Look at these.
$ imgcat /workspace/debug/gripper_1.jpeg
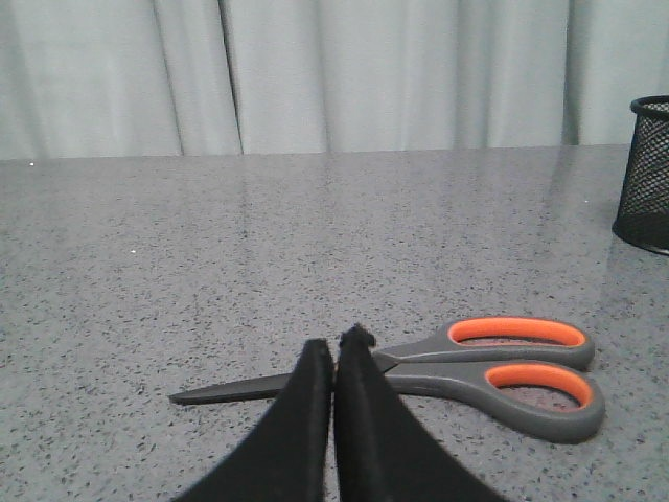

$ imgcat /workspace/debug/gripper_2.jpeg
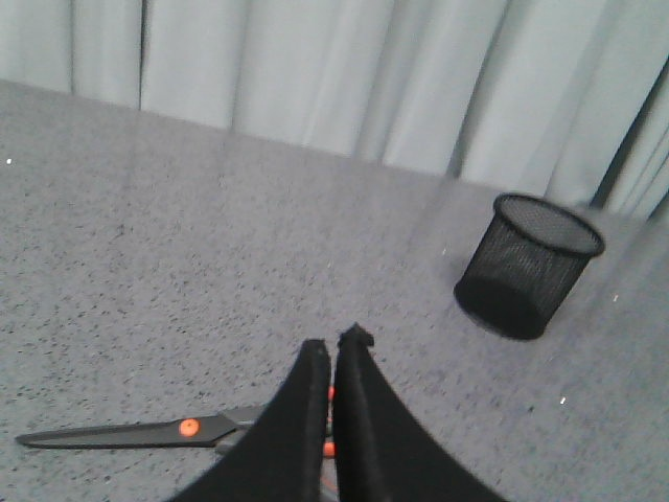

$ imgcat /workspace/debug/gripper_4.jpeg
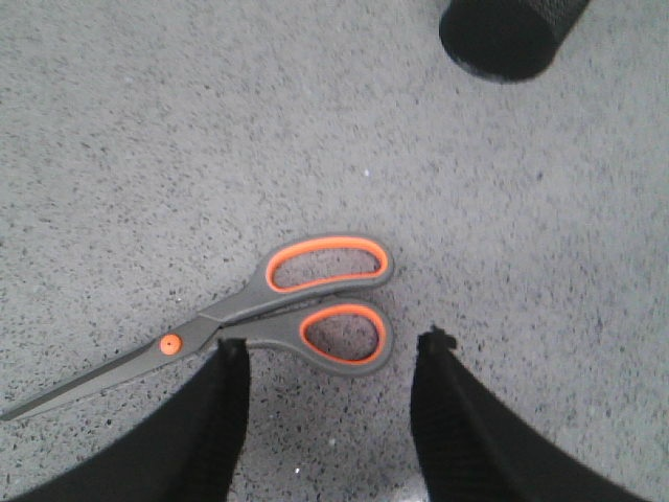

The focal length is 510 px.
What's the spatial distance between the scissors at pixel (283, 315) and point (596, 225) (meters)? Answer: approximately 0.193m
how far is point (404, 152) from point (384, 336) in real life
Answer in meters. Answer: approximately 0.119m
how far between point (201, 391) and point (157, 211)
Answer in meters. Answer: approximately 0.219m
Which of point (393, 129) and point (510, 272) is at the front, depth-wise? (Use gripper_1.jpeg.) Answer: point (510, 272)
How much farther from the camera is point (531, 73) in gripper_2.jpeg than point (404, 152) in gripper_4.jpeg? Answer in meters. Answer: 0.316m
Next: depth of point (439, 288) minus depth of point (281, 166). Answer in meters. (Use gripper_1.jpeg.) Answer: approximately -0.258m
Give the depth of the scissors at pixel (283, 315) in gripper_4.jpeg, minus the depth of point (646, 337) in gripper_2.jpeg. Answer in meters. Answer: -0.231m
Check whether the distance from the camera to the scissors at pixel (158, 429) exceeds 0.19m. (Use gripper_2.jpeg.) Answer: yes
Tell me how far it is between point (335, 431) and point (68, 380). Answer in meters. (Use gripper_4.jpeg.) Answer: approximately 0.130m
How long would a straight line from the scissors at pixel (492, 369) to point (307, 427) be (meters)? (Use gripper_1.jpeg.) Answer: approximately 0.179m
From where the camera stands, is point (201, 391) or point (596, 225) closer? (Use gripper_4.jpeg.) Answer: point (201, 391)
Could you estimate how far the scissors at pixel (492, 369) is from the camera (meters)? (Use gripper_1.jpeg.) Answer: approximately 0.236m
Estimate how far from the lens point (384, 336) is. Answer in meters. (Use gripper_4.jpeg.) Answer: approximately 0.261m
